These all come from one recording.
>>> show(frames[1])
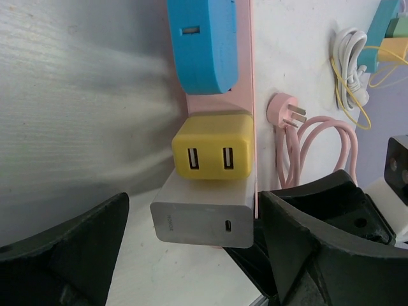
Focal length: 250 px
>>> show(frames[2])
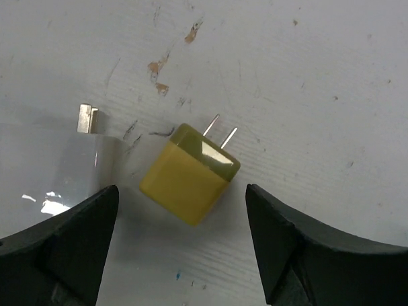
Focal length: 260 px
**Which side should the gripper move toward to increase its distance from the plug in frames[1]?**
Left

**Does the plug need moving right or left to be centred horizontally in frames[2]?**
Right

